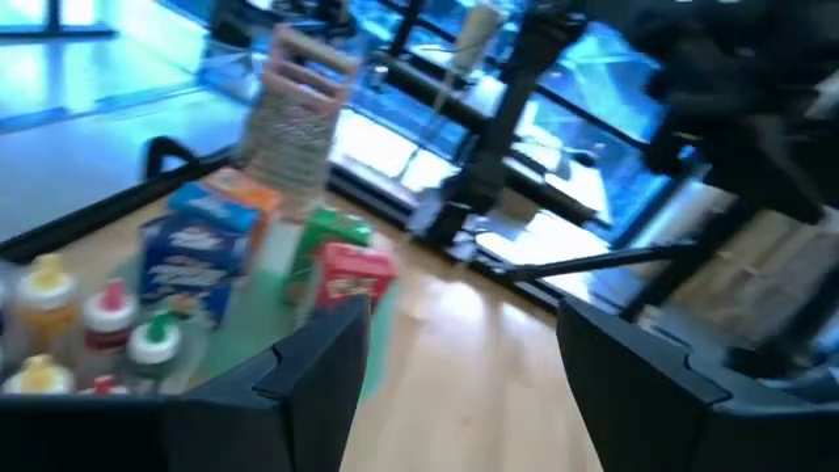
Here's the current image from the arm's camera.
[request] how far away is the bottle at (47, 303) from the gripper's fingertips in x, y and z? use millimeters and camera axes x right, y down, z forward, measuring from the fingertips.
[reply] (-272, 25, 183)
